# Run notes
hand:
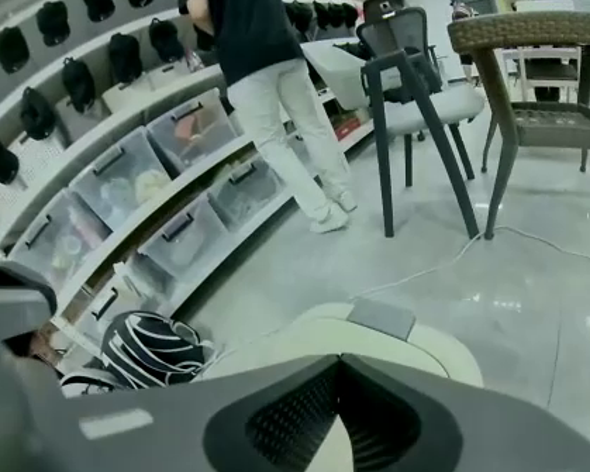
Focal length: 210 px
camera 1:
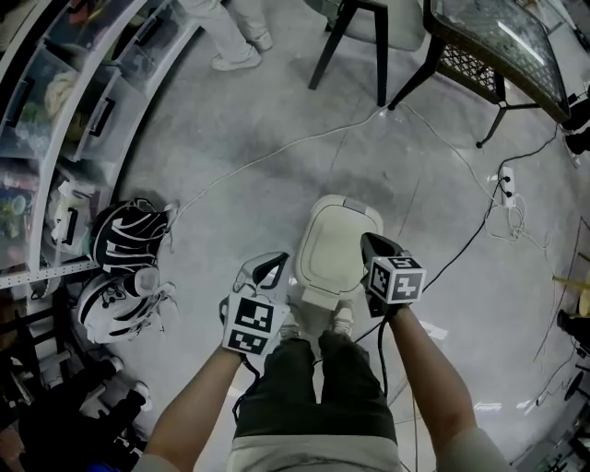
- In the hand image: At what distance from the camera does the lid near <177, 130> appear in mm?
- approximately 996 mm
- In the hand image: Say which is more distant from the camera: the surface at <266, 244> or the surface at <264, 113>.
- the surface at <266, 244>
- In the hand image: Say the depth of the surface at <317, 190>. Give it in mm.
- approximately 1001 mm
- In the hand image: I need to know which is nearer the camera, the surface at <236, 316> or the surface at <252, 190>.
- the surface at <236, 316>
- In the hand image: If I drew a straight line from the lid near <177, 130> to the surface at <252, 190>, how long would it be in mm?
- approximately 518 mm
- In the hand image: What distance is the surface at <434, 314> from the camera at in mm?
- approximately 493 mm
